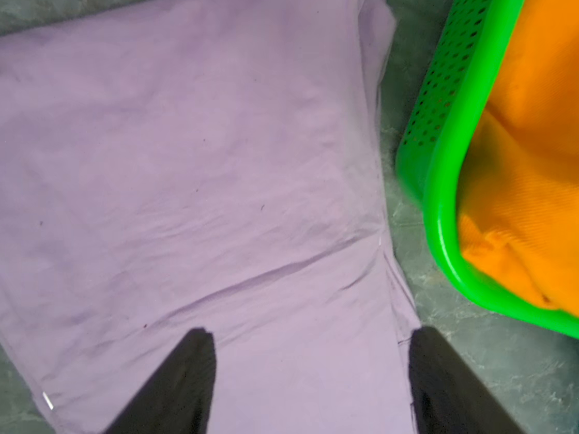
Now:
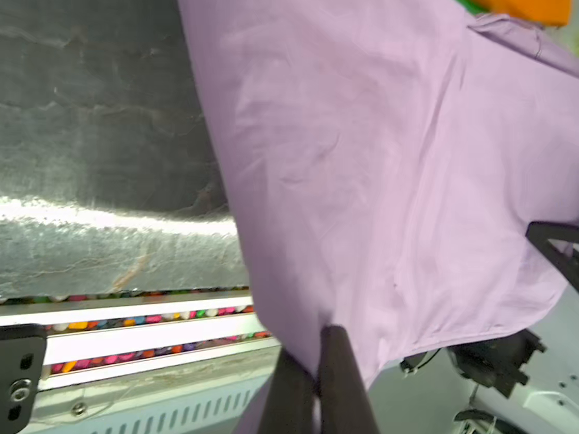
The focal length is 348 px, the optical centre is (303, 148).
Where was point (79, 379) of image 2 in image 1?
out of view
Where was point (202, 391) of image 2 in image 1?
out of view
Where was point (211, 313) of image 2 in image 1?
out of view
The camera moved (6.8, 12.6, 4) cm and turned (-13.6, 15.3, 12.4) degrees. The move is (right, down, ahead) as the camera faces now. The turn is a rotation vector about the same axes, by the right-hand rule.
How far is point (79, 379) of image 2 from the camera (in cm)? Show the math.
Same point in image 1: out of view, so can't triangulate
Estimated depth ≈ 26.3 cm
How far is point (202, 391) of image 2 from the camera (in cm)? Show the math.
Same point in image 1: out of view, so can't triangulate
Estimated depth ≈ 33.2 cm
